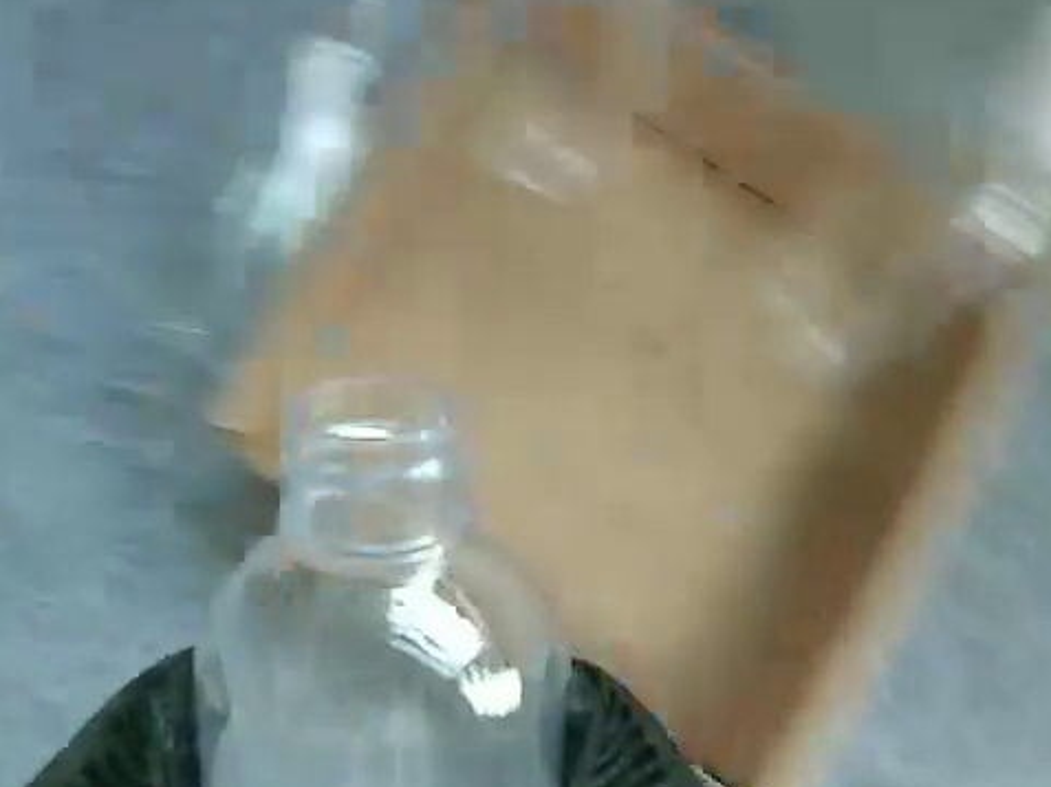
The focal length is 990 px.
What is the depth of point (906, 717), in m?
0.272
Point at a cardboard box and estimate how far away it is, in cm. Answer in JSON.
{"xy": [726, 521], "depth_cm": 27.3}
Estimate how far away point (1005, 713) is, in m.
0.275
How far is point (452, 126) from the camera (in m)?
0.246
